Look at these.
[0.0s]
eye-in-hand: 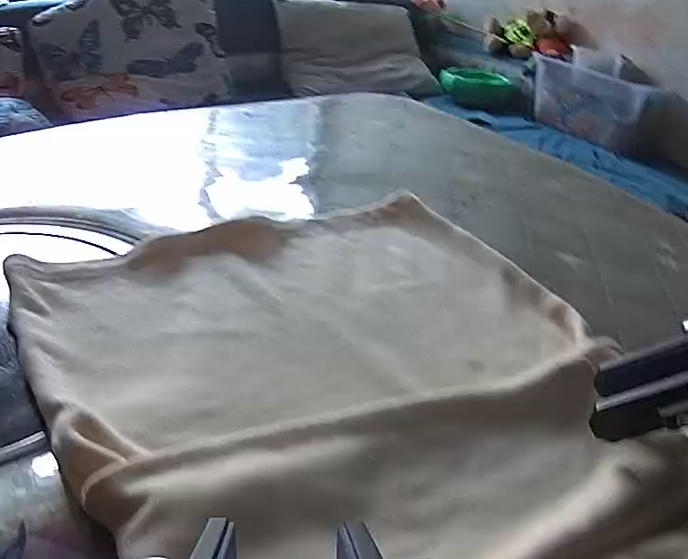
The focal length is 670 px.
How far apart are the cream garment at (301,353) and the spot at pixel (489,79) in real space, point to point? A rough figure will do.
Just about 2.3 m.
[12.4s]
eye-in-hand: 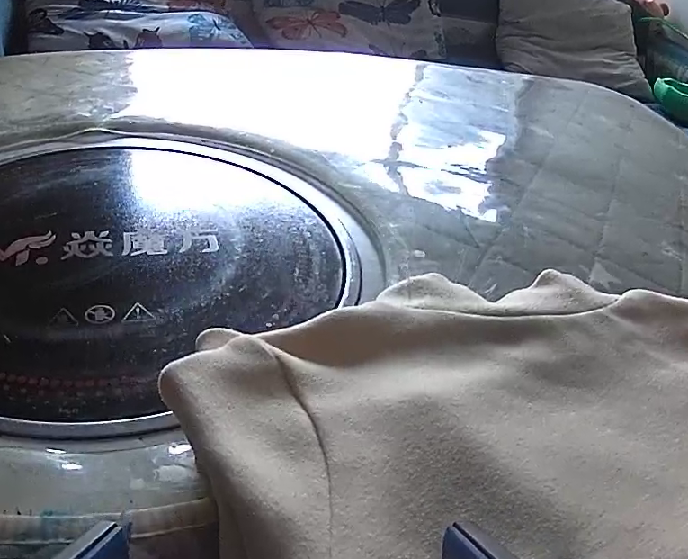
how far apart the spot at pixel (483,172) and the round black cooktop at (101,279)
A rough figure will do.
About 0.3 m.
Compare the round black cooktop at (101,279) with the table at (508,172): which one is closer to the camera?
The round black cooktop.
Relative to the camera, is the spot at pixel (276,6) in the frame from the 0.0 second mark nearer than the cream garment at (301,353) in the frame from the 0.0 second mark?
Nope
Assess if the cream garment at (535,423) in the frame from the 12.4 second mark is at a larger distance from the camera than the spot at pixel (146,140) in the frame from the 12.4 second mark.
Nope
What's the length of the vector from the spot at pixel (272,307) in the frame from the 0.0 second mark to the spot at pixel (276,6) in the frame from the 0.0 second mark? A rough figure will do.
Around 2.2 m.
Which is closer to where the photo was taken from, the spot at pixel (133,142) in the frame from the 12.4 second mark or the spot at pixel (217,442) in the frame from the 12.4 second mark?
Looks like the spot at pixel (217,442) in the frame from the 12.4 second mark.
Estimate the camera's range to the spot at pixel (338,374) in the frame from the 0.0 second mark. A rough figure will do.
Estimated at 0.3 m.
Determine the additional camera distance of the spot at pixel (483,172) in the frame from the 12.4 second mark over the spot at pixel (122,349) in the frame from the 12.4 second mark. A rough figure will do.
Looks like 0.2 m.
